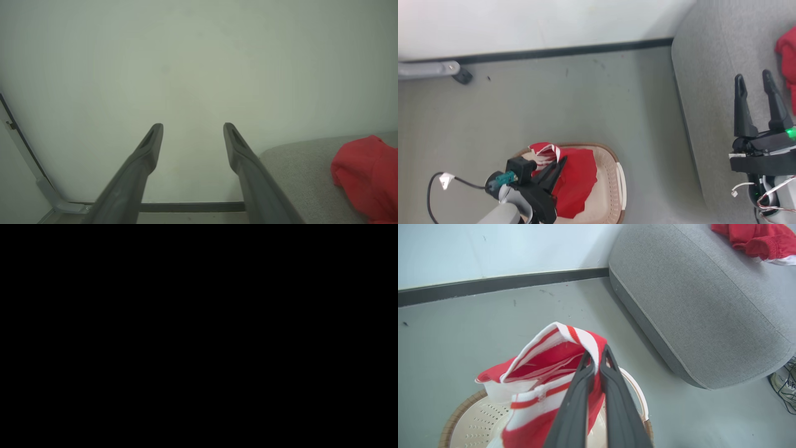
1. Seen from the camera, which is farther off, the clothing at [537, 370] or pixel [471, 302]? Answer in a sentence.
Pixel [471, 302] is the farther one.
2. From this vantage point, how far off is pixel [471, 380]? Answer in a sentence.
The camera is 35.3 cm from pixel [471, 380].
3. is the camera less than 18 cm away from pixel [513, 326]
no
4. Can you tell how far pixel [734, 404] is from the camera? Answer in a sentence.
It's about 60.4 cm away.
5. Pixel [524, 378] — depth? Tell me briefly.
Depth: 13.3 cm.
